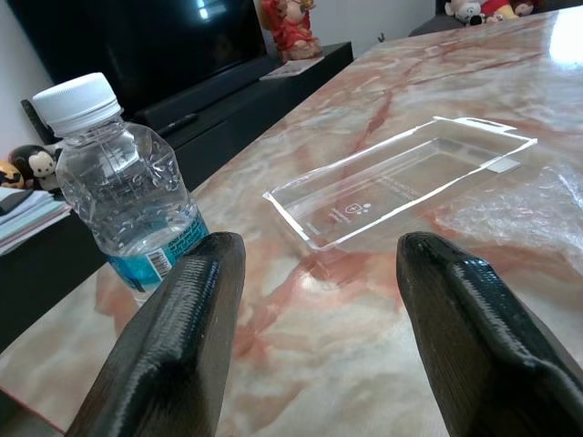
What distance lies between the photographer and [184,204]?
18.8 cm

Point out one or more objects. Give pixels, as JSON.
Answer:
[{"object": "large dark television screen", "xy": [137, 36]}]

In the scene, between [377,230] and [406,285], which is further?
[377,230]

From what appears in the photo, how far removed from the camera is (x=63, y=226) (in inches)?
32.73

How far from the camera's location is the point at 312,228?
26.2 cm

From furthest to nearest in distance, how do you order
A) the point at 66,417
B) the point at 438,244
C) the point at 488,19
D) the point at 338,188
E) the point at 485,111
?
the point at 488,19 > the point at 485,111 > the point at 338,188 > the point at 66,417 > the point at 438,244

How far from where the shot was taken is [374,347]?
0.553ft

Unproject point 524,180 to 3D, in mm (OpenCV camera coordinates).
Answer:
(157, -23, 244)

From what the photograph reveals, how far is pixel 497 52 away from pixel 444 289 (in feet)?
1.922

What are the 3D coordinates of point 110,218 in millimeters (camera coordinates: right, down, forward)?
(-83, 1, 168)

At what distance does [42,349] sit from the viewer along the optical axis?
229 millimetres

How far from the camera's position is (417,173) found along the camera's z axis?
286 millimetres

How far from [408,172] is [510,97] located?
0.587 ft

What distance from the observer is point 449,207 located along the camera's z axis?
0.238 meters

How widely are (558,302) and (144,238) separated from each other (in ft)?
0.629

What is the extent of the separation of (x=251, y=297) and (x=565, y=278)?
0.531 feet

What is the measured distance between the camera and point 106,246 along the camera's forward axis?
0.174 metres
